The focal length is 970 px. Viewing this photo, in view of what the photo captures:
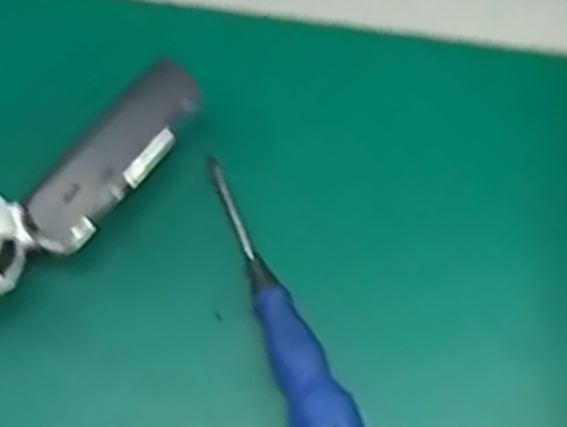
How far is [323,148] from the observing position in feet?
1.72

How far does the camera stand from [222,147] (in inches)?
20.32

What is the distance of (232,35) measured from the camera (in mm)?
537

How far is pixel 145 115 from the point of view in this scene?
46.1 centimetres

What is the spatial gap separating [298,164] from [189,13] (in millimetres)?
105

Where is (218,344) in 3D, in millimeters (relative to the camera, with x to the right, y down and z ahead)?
(-32, 64, 475)

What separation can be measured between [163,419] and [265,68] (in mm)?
194

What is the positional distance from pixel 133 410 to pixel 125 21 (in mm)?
214

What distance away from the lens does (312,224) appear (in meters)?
0.52

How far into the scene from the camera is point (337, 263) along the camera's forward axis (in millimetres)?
508

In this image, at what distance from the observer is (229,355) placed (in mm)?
473

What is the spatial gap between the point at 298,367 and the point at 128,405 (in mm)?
91

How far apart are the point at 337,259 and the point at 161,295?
3.72 inches

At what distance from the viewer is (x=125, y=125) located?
45.4 centimetres

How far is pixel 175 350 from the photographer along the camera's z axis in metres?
0.48

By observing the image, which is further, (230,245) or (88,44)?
(88,44)

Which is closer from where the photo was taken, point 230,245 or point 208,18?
point 230,245

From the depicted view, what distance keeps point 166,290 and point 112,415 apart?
6.7 cm

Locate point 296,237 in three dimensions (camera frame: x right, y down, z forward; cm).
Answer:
(0.7, 1.3, 51.3)

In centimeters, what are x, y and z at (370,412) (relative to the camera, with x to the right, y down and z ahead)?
(4.3, 9.7, 47.3)
